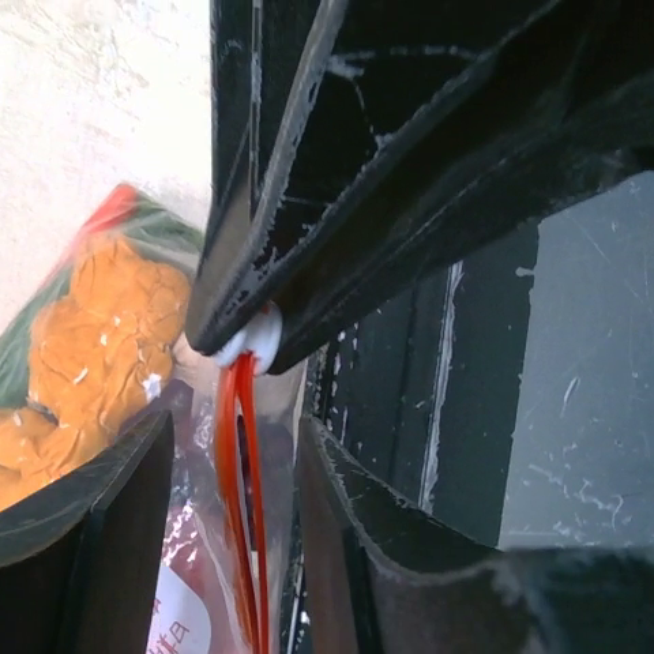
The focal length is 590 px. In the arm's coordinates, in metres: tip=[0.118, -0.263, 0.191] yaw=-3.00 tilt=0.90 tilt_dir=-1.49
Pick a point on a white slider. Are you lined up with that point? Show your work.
White slider: pixel (258, 339)
Spot straight below the gripper: (234, 426)
Error right in the picture ≈ 0.003 m
Error up in the picture ≈ 0.021 m
Picture right, in the arm's axes = (cos(yaw), sin(yaw)) = (cos(-3.00), sin(-3.00)) = (-0.990, -0.141)
Picture up, in the arm's axes = (-sin(yaw), cos(yaw)) = (0.141, -0.990)
Move = error right × picture right + error up × picture up = 0.003 × (-0.990, -0.141) + 0.021 × (0.141, -0.990) = (0.000, -0.021) m
Target = tip + move = (0.118, -0.263) + (0.000, -0.021) = (0.118, -0.284) m
Length of the move = √(0.000² + (-0.021)²) = 0.021 m
Lined up (within 0.02 m)? 0.021 ≥ 0.02, so no
